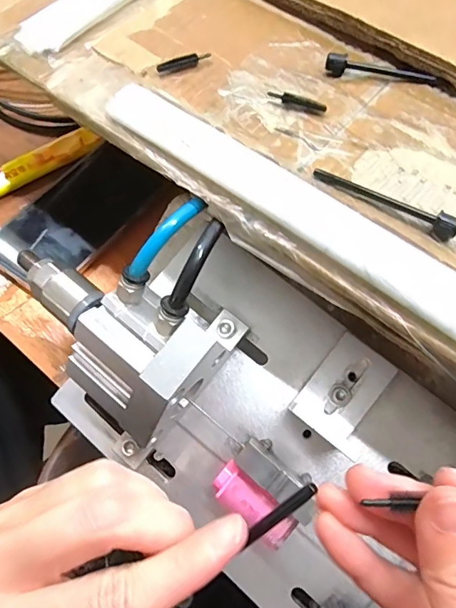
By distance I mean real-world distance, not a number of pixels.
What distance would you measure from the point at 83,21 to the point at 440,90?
0.225 m

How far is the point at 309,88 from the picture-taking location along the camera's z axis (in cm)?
26.0

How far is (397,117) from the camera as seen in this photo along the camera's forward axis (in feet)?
0.823

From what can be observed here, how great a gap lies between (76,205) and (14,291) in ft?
0.512

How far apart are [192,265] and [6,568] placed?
0.139 metres

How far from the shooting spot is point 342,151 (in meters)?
0.240

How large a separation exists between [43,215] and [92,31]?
0.149 m

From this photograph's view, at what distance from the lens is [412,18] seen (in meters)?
0.264

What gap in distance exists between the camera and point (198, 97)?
255 millimetres

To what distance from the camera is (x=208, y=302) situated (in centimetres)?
28.9

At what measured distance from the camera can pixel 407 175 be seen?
23.4cm

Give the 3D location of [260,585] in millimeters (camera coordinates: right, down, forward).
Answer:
(19, 159, 250)

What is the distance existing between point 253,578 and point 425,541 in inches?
6.33

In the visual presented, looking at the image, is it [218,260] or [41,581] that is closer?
[41,581]

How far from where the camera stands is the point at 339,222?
206 mm

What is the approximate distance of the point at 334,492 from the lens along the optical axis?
0.147m

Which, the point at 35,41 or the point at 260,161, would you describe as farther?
the point at 35,41

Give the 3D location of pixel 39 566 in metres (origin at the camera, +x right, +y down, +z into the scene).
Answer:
(-0.055, 0.077, 0.130)

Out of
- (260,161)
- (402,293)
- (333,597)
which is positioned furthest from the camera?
(333,597)

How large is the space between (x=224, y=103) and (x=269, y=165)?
6.2 cm

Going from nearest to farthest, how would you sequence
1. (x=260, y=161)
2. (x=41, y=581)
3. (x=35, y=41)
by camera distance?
(x=41, y=581) < (x=260, y=161) < (x=35, y=41)

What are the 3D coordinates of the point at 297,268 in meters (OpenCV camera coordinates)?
(0.033, -0.017, 0.211)

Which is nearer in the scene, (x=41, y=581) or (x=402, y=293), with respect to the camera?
(x=41, y=581)
